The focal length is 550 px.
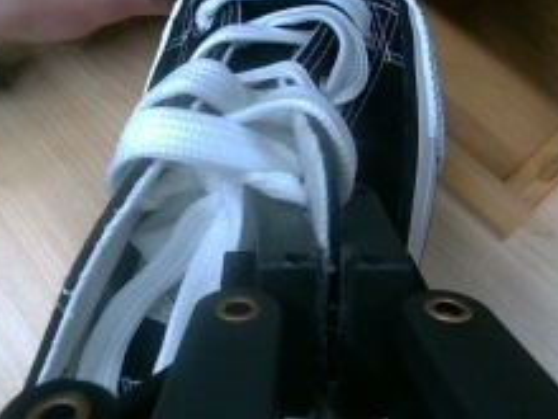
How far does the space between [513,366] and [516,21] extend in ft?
1.048

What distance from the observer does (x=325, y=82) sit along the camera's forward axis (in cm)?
13.5

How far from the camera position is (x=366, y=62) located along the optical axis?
0.452 feet

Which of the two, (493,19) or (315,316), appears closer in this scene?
(315,316)

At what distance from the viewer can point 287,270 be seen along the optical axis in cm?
8.0

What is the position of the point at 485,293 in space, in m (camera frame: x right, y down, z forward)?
(0.103, 0.042, 0.281)

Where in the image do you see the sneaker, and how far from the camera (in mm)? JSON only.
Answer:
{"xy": [290, 24], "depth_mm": 143}

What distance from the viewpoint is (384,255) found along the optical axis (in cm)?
8.3

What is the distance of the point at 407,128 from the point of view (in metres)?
0.136

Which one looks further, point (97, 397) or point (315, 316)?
point (315, 316)

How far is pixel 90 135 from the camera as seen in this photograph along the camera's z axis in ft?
1.052

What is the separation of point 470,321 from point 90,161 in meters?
0.281

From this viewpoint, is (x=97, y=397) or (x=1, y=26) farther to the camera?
(x=1, y=26)

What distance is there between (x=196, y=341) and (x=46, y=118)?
0.300 meters

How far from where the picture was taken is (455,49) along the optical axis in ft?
1.071

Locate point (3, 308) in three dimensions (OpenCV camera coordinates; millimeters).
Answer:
(-146, 52, 285)

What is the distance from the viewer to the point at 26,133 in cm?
32.3

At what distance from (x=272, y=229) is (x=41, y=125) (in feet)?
0.914

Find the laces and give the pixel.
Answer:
(323, 237)
